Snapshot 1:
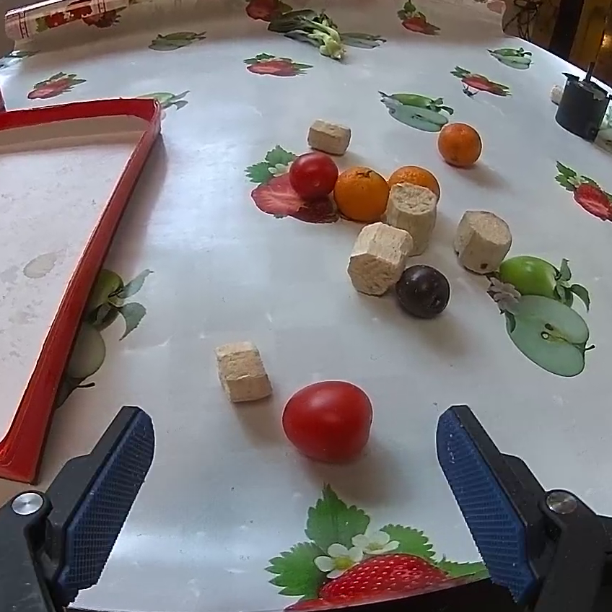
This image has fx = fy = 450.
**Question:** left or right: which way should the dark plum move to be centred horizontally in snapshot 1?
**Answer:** left

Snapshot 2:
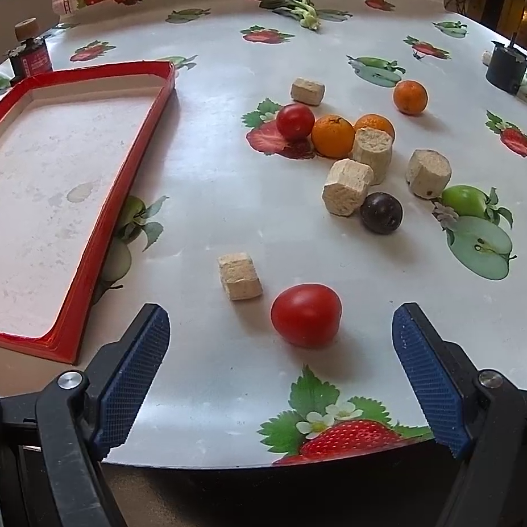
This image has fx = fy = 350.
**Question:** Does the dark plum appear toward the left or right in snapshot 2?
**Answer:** right

